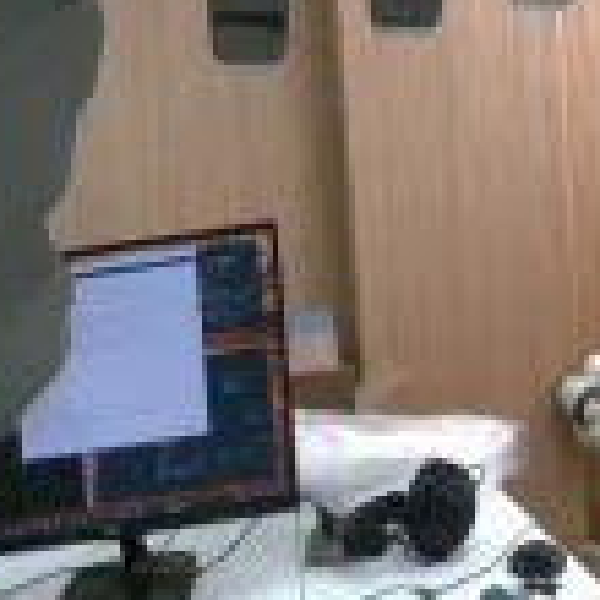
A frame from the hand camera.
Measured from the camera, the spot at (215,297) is 1.12 metres away.
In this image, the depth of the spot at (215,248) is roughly 1.13 metres.
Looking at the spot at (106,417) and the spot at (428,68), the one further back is the spot at (428,68).
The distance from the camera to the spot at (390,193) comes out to 2.53 metres.
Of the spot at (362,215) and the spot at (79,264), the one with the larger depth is the spot at (362,215).
